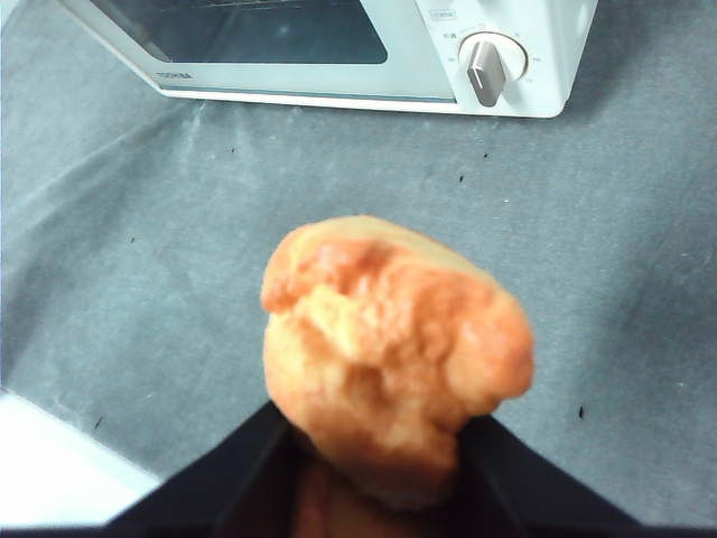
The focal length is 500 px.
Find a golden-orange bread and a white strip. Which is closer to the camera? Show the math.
Golden-orange bread: at (387, 348), depth: about 8.0 cm
White strip: at (55, 482), depth: about 38.8 cm
Depths: 8.0 < 38.8
Closer to the camera: golden-orange bread
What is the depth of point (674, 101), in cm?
30.0
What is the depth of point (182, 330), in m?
0.393
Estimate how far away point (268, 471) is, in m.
0.085
